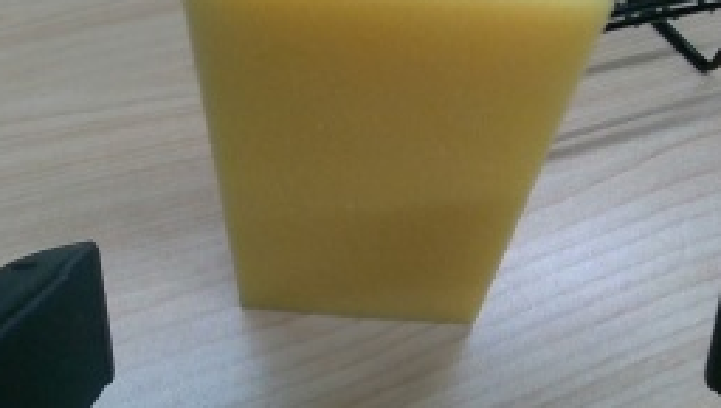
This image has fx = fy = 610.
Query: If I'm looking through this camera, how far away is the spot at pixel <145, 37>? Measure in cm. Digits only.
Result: 25.0
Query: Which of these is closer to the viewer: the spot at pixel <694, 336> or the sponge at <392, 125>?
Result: sponge at <392, 125>
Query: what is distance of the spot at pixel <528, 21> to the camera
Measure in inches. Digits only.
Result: 4.0
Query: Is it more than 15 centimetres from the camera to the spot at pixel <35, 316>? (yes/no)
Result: No.
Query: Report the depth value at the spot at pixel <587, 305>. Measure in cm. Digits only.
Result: 19.0
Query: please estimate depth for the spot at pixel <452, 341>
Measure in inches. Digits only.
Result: 7.0
